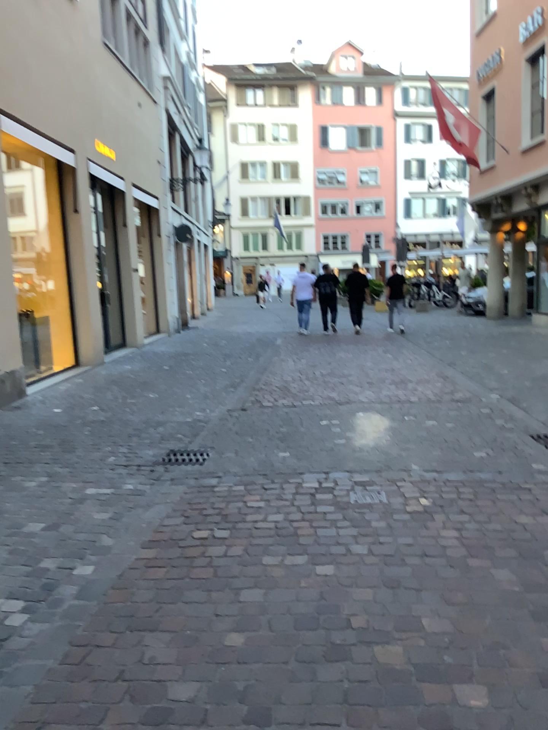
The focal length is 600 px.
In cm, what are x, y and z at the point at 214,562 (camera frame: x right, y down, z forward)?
(-28, 99, 292)

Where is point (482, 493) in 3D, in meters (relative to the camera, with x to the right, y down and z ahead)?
(1.27, 0.83, 3.67)

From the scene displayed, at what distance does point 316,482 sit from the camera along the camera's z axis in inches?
160

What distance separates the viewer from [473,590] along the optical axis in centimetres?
252

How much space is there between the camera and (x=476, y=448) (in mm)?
4641

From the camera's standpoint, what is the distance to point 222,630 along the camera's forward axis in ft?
7.63

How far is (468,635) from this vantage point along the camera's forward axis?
220cm

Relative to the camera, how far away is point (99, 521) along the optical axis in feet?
11.6

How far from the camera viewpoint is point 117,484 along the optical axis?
423 centimetres

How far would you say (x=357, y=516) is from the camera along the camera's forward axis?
339 cm

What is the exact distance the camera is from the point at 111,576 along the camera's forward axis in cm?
286

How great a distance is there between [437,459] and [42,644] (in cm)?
297

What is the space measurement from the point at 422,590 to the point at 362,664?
0.58m

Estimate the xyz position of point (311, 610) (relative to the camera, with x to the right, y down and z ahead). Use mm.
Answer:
(154, 1019, 2430)

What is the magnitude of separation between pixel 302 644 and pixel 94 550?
1407mm

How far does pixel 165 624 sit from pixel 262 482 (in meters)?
1.80
